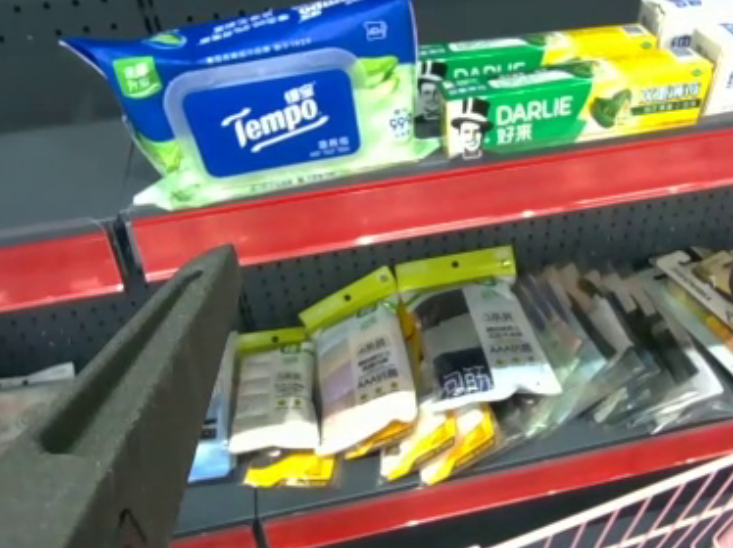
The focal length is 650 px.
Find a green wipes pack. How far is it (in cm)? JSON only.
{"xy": [267, 94], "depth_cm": 35.6}
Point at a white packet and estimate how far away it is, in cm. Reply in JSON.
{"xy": [367, 396], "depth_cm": 72.3}
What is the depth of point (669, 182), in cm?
45.4
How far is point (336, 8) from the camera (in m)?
0.35
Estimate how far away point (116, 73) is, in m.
0.34
